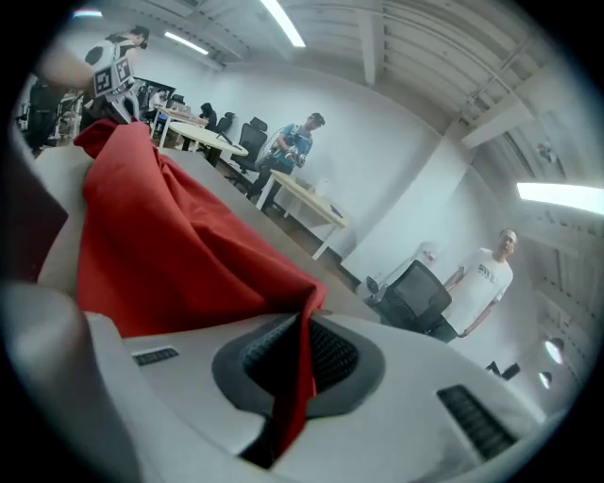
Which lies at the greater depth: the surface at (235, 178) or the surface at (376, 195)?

surface at (235, 178)

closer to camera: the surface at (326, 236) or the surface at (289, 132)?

surface at (289, 132)

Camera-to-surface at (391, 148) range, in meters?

1.66

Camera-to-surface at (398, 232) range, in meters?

1.74

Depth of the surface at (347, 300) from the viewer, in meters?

0.42

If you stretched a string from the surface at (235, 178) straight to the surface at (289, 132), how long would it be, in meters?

1.37

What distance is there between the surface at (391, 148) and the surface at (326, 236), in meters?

1.70

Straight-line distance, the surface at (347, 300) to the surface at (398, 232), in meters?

1.79

